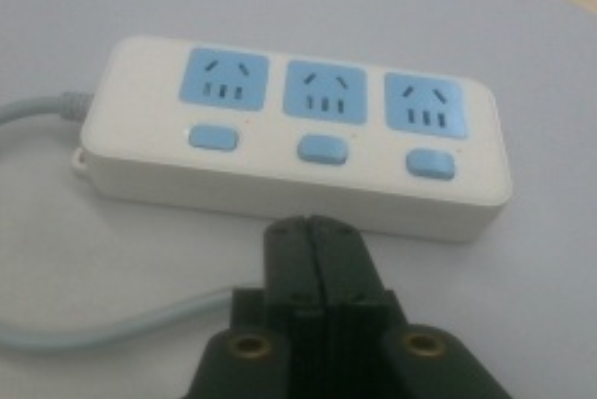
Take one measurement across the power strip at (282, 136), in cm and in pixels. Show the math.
Real size ~ 16.5 cm
Opposite edges: (89, 111), (506, 165)
Size in pixels = sqrt((506 - 89)**2 + (165 - 111)**2) = 420 px
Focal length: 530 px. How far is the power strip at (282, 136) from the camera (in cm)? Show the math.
Distance = focal length * real size / size in pixels = 530 * 16.5 / 420 = 20.8 cm
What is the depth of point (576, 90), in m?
0.279
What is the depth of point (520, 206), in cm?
23.3
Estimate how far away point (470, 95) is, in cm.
22.7
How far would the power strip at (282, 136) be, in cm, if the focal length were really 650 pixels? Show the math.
Distance = focal length * real size / size in pixels = 650 * 16.5 / 420 = 25.5 cm
